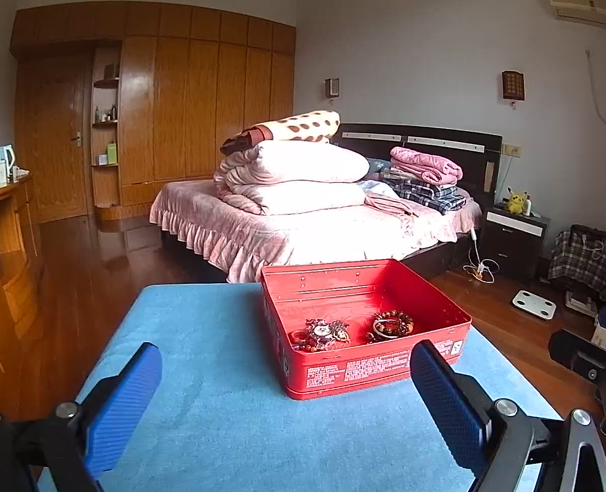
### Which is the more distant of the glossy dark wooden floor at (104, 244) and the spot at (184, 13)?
The spot at (184, 13).

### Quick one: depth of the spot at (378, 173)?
2.61 m.

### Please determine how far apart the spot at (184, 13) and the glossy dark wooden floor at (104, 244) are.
2.75 m.

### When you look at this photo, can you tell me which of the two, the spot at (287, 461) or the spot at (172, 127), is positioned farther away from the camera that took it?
The spot at (172, 127).

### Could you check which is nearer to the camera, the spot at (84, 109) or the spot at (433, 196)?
The spot at (433, 196).

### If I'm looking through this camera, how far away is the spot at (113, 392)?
0.07 m.

